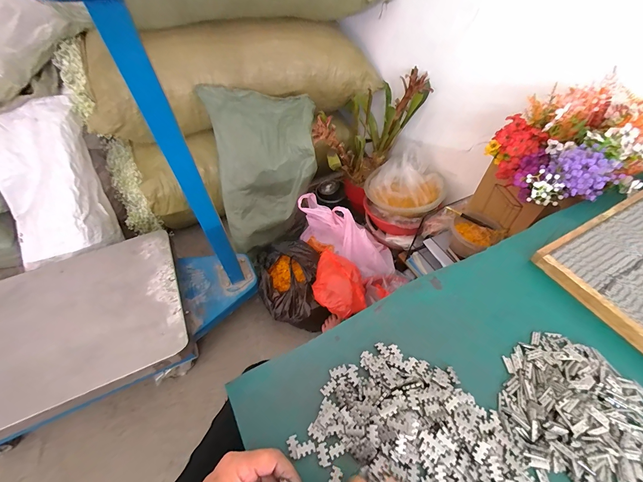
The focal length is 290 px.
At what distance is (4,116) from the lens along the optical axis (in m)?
1.115

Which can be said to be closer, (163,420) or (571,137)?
(571,137)

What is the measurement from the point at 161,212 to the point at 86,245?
0.284 meters

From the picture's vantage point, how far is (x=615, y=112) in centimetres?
56.6

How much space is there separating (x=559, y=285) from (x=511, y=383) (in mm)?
191

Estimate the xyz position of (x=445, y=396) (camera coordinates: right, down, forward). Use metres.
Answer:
(0.149, 0.187, 0.345)

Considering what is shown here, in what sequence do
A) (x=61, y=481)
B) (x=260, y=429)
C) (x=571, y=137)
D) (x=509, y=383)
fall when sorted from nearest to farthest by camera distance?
(x=260, y=429)
(x=509, y=383)
(x=571, y=137)
(x=61, y=481)

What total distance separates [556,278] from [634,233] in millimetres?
173

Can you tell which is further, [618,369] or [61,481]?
[61,481]

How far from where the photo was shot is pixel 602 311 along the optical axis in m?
0.408

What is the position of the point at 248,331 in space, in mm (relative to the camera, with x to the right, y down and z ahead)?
(-291, 362, 1144)

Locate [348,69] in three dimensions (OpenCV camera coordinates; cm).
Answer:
(10.6, -67.2, 112.7)

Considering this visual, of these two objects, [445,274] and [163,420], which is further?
[163,420]

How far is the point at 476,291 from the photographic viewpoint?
0.450 m

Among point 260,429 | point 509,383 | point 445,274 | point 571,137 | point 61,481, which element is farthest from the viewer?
point 61,481

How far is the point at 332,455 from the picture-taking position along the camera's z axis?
321 mm

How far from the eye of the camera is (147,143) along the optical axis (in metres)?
1.148

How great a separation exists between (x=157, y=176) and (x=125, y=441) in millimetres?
933

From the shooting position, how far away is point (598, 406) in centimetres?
33.9

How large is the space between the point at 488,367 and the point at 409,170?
2.557 feet

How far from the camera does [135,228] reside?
1.265m

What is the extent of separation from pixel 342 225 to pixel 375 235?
0.589 ft

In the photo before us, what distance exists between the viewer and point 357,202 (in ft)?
4.729
